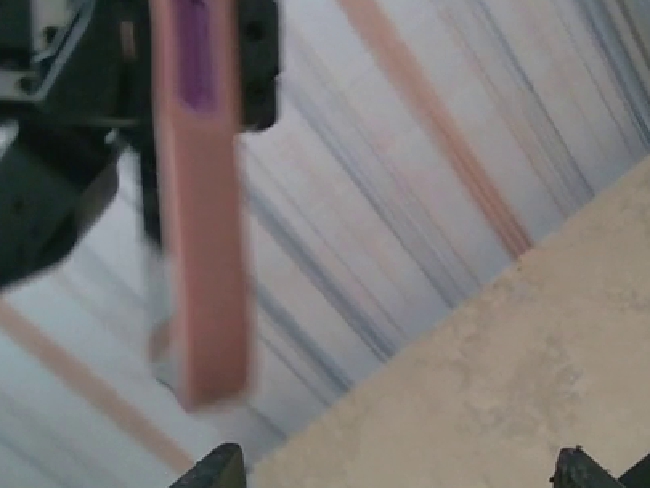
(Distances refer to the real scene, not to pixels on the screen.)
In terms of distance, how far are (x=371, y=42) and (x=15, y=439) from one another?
629mm

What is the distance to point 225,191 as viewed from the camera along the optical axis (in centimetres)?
9.2

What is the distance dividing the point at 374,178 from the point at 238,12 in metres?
0.54

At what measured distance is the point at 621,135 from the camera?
0.78 m

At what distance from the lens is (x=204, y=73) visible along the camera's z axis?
0.306ft

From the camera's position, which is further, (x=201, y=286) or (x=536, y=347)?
(x=536, y=347)

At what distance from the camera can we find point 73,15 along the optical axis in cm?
18.1

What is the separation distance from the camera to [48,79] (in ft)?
0.64

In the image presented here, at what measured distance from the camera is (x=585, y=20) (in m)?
0.73

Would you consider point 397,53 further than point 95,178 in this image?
Yes

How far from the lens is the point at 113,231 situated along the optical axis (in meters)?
0.73

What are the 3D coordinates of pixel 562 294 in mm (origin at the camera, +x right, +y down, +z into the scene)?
(248, 53, 638)

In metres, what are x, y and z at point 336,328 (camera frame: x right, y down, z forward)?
(0.016, 0.108, 0.812)

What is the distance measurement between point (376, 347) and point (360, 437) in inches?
6.62

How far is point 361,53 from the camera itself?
71.0 cm

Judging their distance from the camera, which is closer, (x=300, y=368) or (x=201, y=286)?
(x=201, y=286)

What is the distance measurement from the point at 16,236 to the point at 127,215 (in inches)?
17.01
